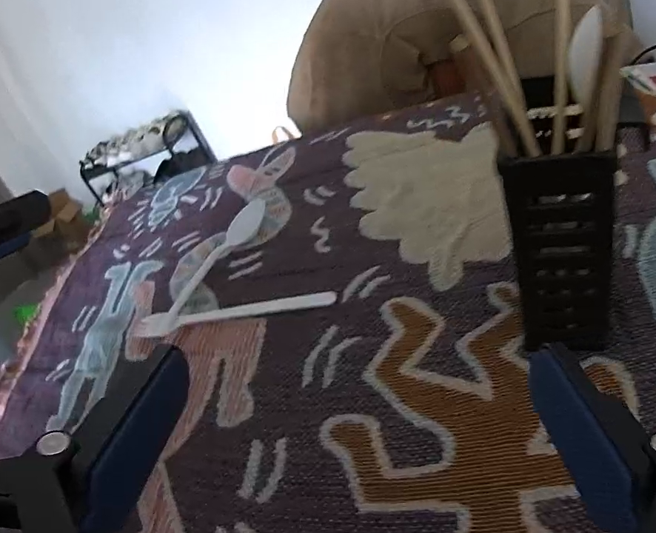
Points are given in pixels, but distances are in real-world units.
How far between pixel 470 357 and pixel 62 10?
224.9cm

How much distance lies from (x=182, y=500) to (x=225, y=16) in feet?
5.818

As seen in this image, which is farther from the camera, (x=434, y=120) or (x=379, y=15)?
(x=379, y=15)

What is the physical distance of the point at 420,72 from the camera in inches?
24.87

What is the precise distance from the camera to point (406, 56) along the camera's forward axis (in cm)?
63.1

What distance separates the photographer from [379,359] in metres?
0.268

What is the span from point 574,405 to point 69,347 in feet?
1.504

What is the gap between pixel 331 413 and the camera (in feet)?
0.833

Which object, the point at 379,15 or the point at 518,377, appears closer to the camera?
the point at 518,377

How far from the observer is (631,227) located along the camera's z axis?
0.250 m

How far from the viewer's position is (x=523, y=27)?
0.503m

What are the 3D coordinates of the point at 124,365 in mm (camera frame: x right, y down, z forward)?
(-175, 87, 358)

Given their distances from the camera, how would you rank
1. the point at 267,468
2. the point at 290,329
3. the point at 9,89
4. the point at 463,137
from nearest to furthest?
the point at 267,468
the point at 290,329
the point at 463,137
the point at 9,89

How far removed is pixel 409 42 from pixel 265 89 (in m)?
1.292

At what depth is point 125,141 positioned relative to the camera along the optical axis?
6.201 ft

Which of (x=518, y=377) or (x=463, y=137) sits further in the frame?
(x=463, y=137)

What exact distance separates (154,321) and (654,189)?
0.408 metres

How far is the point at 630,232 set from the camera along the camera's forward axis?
24.7cm

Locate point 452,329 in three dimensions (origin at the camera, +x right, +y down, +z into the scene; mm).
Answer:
(73, 38, 261)

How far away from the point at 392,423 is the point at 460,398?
38 millimetres

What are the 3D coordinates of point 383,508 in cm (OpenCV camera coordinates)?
(2.5, 11.9, 20.0)

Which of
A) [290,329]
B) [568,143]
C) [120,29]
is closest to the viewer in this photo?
[568,143]

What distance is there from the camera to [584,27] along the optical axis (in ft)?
0.485
